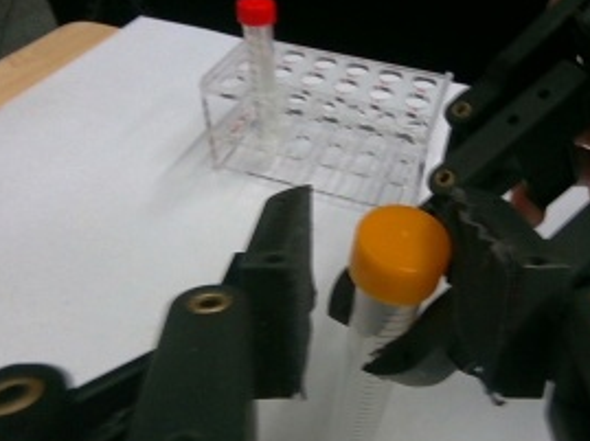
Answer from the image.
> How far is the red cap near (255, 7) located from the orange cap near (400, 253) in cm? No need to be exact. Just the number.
22
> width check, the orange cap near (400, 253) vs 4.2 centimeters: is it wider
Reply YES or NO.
NO
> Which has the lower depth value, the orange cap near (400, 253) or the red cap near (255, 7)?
orange cap
